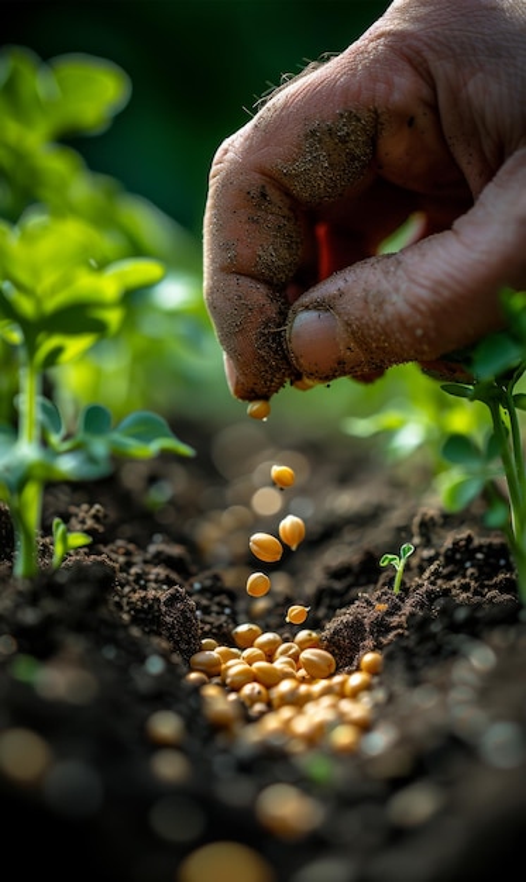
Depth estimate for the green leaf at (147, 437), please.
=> That's 354 mm.
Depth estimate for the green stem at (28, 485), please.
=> That's 344 mm.
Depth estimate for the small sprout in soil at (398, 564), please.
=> That's 379 mm.
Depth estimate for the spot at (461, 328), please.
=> That's 341 mm.
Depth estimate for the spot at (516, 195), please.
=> That's 334 mm.
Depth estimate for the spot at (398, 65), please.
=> That's 373 mm.
